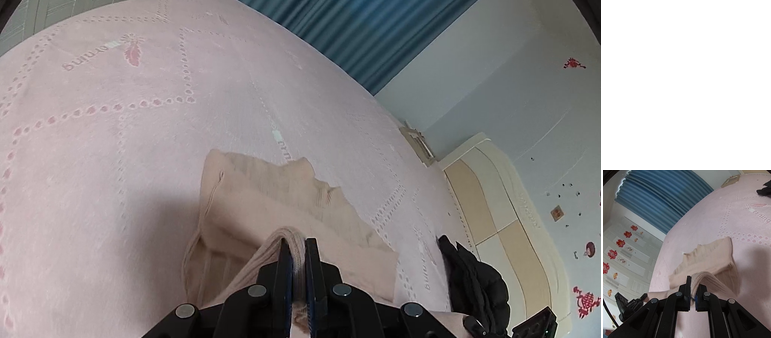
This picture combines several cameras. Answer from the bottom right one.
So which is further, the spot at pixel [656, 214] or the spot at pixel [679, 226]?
The spot at pixel [656, 214] sits farther back.
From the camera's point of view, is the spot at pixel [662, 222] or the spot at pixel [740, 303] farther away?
Looks like the spot at pixel [662, 222].
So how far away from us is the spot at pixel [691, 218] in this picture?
93.9 centimetres or so.
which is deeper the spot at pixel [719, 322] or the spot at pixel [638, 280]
The farther one is the spot at pixel [638, 280].
